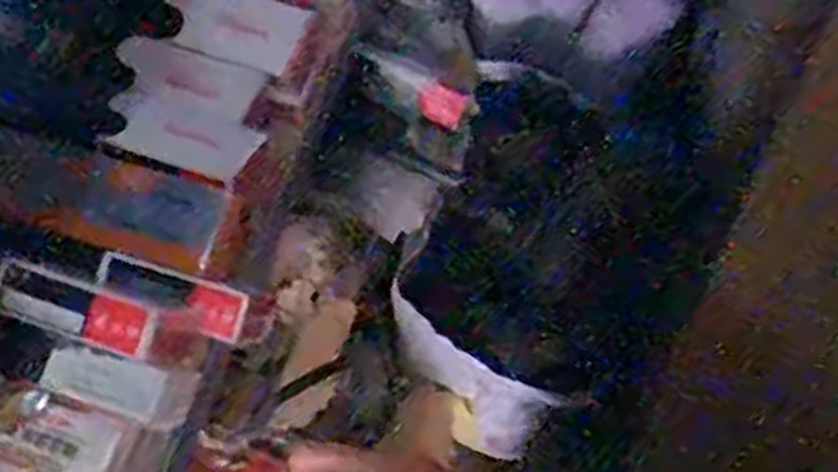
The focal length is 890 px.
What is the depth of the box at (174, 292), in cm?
44.7
